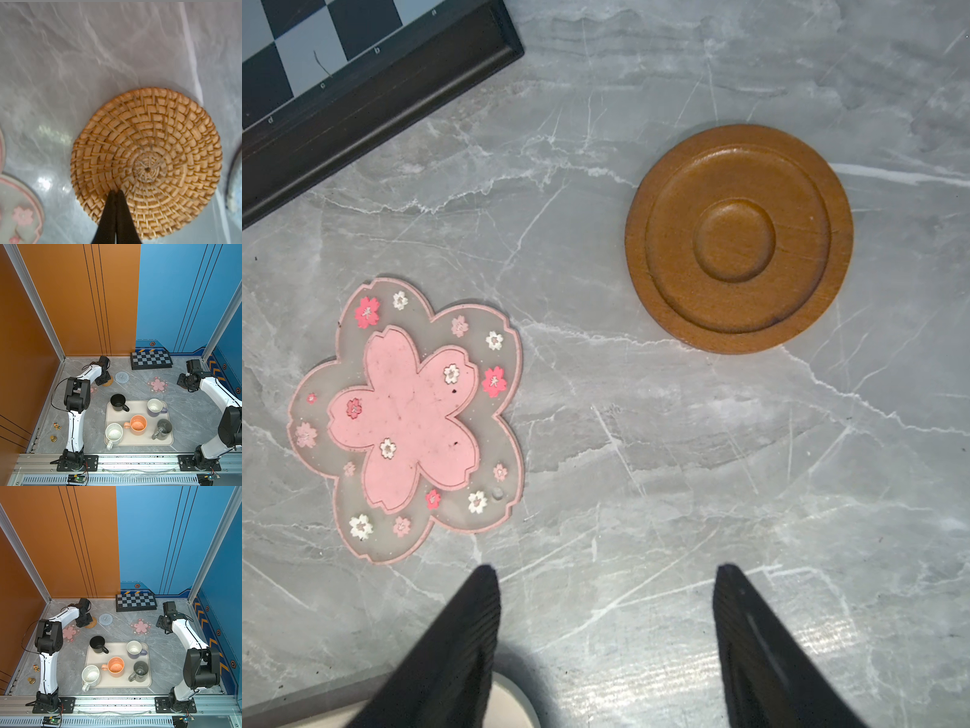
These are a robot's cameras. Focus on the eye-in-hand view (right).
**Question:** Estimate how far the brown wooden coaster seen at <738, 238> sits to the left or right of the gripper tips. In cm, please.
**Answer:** 7.2 centimeters right

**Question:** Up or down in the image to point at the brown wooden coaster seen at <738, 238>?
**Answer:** Up

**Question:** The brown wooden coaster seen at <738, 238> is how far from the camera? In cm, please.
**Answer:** 21.1 centimeters

